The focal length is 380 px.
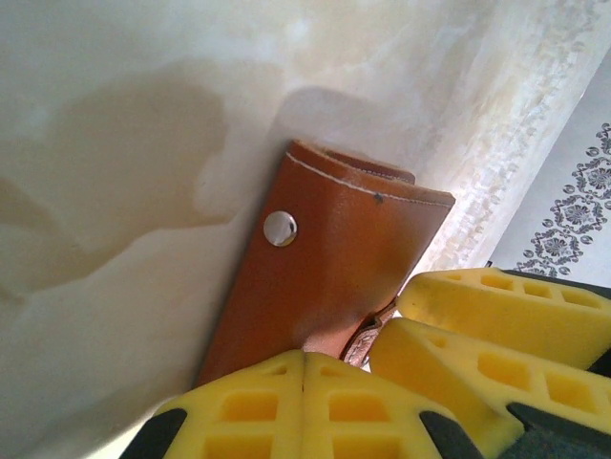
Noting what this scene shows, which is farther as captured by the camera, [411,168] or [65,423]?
[411,168]

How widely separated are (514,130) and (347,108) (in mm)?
206

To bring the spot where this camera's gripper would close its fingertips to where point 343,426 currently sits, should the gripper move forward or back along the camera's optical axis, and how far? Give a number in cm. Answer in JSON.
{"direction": "back", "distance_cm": 3.5}

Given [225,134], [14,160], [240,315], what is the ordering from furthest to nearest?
1. [240,315]
2. [225,134]
3. [14,160]

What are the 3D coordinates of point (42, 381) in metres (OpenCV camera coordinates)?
(-0.039, 0.023, 0.057)

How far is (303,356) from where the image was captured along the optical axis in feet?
0.282

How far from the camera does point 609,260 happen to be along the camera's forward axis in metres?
0.548

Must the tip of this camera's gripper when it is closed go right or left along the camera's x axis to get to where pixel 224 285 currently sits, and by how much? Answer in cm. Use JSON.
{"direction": "left", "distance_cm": 1.7}

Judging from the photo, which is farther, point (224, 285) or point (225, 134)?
point (224, 285)

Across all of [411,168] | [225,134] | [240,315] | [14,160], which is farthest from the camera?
[411,168]

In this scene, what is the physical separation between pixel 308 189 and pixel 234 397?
0.041 metres

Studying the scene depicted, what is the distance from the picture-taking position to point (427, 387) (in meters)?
0.082

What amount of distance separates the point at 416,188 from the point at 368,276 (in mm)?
24

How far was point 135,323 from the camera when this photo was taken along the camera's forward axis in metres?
0.066

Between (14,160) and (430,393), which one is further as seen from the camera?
(430,393)

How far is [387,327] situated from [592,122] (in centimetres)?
59.8

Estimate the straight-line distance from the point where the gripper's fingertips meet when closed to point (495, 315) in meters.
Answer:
0.066

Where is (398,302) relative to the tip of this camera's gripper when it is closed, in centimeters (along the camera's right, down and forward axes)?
(3.4, -1.0, 3.6)

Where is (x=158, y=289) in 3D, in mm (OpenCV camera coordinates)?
(-25, 10, 66)

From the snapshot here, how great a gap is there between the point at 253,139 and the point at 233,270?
2.9cm

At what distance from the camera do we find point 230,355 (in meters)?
0.083

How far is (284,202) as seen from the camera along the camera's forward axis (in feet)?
0.237

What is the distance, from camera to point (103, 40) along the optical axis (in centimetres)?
4.1

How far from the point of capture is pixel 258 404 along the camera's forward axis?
0.236 ft

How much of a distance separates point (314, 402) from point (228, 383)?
0.058ft

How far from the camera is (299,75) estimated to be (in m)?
0.067

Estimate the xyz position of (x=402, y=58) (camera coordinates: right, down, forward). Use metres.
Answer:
(0.025, -0.043, 0.091)
